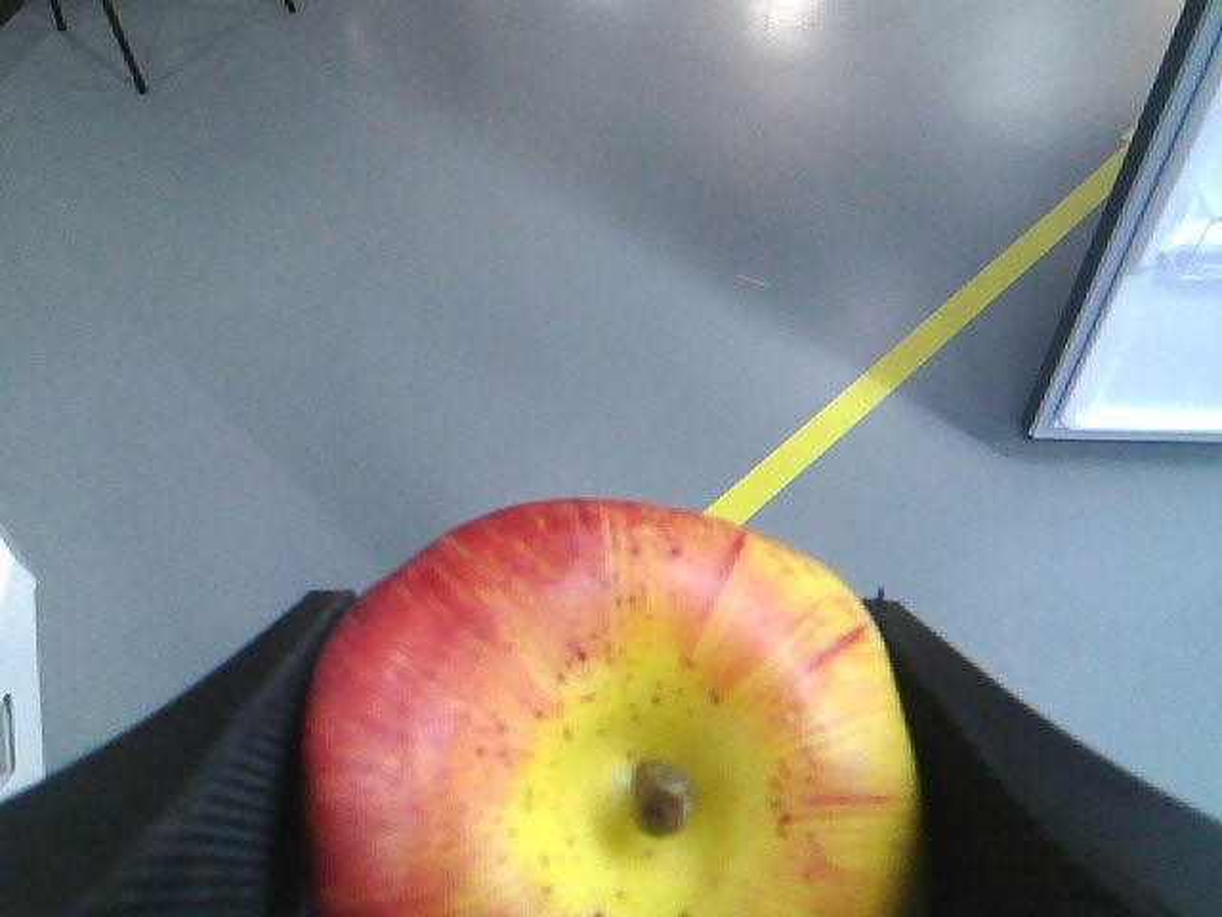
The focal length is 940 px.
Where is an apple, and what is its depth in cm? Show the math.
Position in the image: (608, 707)
Opposite edges: (308, 707), (900, 707)
Apparent span = 900 − 308 = 592 px
Physical span ≈ 6.0 cm
Depth = focal length × physical span / apparent span = 940 × 6.0 / 592 = 9.5 cm
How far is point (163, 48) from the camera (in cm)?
239.1
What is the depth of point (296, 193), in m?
1.949
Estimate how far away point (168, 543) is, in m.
1.384
